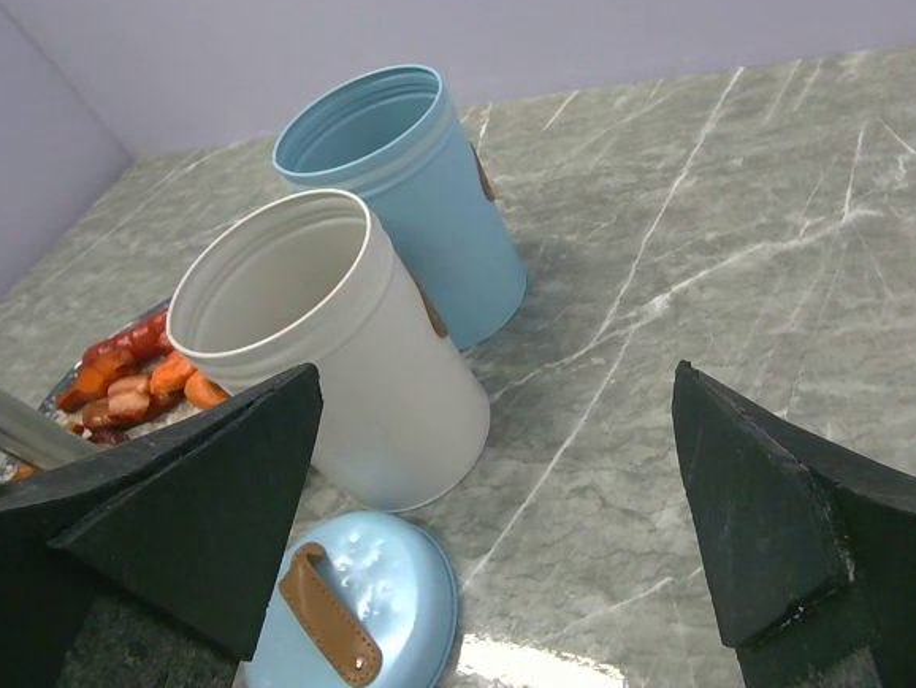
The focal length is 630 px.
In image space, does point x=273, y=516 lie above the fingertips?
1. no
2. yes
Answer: 1
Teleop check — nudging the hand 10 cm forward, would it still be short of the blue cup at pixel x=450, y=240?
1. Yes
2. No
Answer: 1
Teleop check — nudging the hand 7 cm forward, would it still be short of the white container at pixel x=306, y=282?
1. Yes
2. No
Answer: 1
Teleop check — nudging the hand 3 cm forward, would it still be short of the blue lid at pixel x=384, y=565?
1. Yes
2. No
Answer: 2
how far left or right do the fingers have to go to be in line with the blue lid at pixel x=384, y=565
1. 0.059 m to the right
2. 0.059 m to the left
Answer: 2
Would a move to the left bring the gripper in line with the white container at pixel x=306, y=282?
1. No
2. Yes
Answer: 2
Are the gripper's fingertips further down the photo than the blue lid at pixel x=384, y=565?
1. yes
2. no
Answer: 2
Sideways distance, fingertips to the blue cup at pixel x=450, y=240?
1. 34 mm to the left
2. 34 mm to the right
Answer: 1
